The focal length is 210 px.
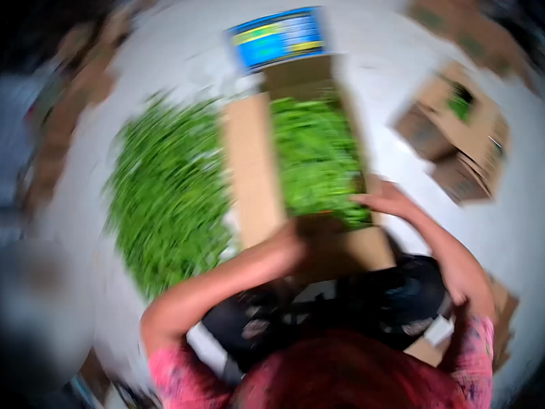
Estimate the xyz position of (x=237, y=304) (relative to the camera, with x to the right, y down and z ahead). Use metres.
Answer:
(-0.064, 0.175, 0.335)

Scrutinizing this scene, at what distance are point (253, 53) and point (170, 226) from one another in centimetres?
63.6

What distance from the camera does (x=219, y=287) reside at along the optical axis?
255 millimetres

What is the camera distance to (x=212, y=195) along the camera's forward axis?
74.6 centimetres

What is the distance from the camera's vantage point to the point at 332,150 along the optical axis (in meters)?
0.452

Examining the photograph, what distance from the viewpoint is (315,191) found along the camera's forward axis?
17.69 inches

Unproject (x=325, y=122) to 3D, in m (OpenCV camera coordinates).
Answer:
(0.120, -0.189, 0.445)

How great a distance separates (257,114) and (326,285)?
0.614 m

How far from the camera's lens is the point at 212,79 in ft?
2.777

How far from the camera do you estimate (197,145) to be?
0.801 metres

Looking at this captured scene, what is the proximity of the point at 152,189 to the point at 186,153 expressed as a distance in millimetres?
197

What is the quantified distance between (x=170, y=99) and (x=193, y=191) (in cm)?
54.6

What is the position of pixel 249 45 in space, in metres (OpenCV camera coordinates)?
(-0.070, -0.412, 0.428)

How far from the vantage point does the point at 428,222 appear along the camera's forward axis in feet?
0.946

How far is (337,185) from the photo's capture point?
44.8cm

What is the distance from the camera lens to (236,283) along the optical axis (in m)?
0.258
